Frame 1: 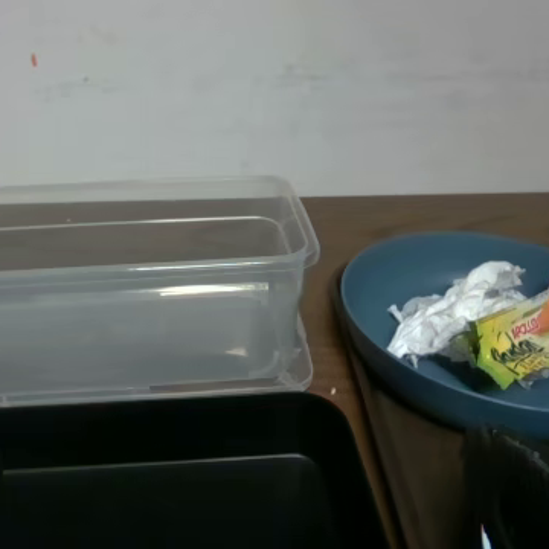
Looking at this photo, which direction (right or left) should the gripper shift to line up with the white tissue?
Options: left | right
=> right
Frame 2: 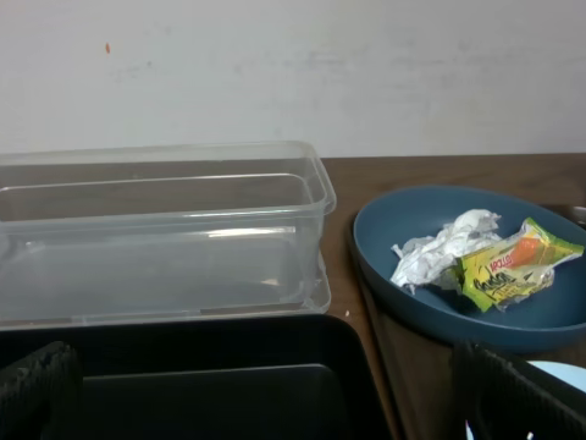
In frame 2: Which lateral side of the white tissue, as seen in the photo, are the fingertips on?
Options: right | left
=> left
